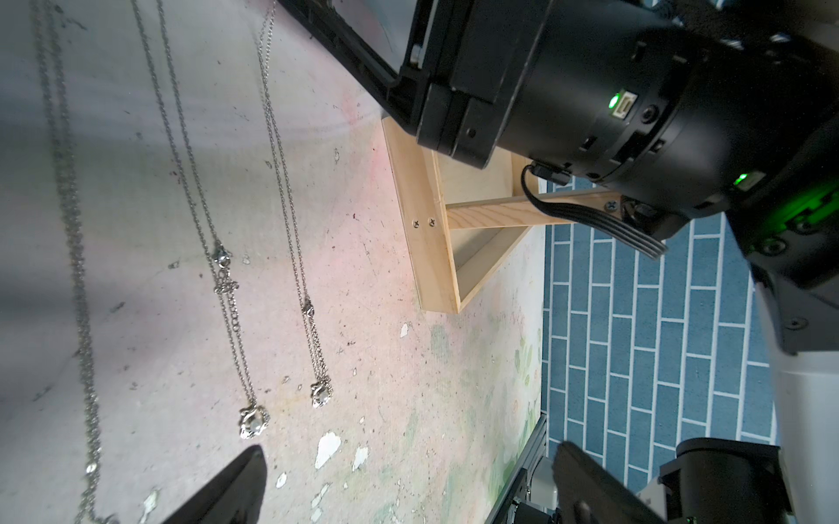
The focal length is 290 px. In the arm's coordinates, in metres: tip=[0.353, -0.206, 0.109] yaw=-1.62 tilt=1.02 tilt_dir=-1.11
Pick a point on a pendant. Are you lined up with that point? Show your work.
Pendant: pixel (254, 417)
Spot straight below the gripper: (255, 382)
Error right in the picture ≈ -0.001 m
Error up in the picture ≈ -0.017 m
Picture right, in the arm's axes = (cos(yaw), sin(yaw)) = (cos(-1.62), sin(-1.62)) = (-0.049, -0.999)
Picture up, in the arm's axes = (-sin(yaw), cos(yaw)) = (0.999, -0.049)
Move = error right * picture right + error up * picture up = -0.001 * (-0.049, -0.999) + (-0.017) * (0.999, -0.049) = (-0.017, 0.002) m
New position = tip + move = (0.353, -0.206) + (-0.017, 0.002) = (0.336, -0.204) m
Length of the move = sqrt((-0.017)^2 + 0.002^2) = 0.017 m
Lined up (within 0.02 m)? 0.017 < 0.02, so yes
